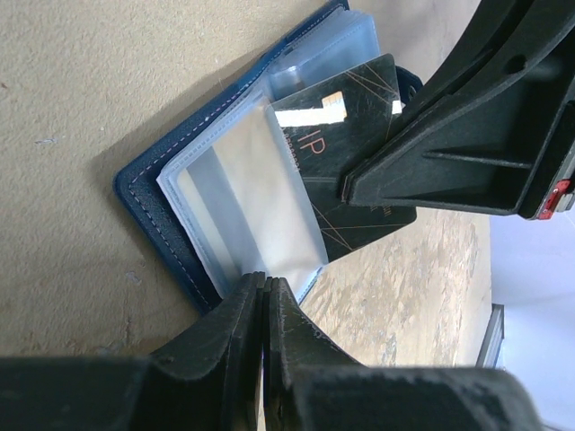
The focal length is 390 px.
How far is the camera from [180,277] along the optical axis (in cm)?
12.8

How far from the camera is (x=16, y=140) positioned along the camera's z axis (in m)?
0.092

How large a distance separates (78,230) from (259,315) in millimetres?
55

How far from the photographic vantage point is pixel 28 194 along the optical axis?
0.095 meters

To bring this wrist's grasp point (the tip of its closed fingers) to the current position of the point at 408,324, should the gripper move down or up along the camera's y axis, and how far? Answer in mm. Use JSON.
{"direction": "down", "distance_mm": 66}

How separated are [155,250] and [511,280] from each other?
26.73 inches

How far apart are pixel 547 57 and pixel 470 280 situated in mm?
398

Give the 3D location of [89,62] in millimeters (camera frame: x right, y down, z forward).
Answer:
(-54, -41, 104)

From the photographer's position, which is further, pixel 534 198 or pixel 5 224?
pixel 534 198

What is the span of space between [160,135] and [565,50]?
0.508 feet

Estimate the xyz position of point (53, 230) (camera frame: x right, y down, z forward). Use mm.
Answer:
(-61, 4, 100)

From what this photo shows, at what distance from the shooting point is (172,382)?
38 mm

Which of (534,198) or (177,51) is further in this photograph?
(534,198)

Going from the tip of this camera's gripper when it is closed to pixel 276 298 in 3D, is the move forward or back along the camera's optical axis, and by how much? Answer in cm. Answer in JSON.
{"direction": "back", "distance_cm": 3.8}

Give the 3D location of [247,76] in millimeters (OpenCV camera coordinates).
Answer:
(-15, -52, 146)

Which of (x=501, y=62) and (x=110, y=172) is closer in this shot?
(x=110, y=172)

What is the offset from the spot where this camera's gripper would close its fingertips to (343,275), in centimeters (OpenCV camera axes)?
(4.1, 1.0, 7.9)

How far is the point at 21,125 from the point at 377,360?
256 millimetres

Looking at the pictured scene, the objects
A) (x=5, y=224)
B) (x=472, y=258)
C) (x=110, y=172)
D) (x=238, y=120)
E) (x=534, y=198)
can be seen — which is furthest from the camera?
(x=472, y=258)

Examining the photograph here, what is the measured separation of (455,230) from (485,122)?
0.893 feet

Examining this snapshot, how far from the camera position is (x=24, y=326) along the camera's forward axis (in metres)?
0.096

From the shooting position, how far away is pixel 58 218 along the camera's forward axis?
0.330 ft

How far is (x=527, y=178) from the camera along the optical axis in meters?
0.169

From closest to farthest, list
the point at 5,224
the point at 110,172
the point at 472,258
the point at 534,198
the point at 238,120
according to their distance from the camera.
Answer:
the point at 5,224 < the point at 110,172 < the point at 238,120 < the point at 534,198 < the point at 472,258

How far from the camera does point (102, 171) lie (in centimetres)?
10.9

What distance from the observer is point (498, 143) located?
17.1 cm

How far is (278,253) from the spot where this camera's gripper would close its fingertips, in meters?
0.018
